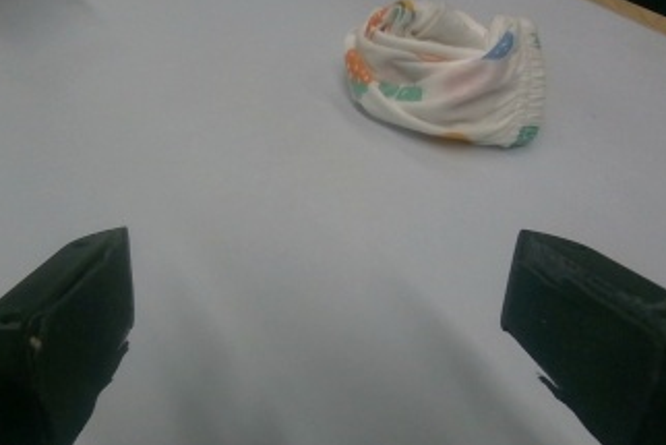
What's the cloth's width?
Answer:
Approx. 5.9 cm
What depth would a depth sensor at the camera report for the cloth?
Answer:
Approx. 21.6 cm
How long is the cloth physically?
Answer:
Approx. 10.4 cm
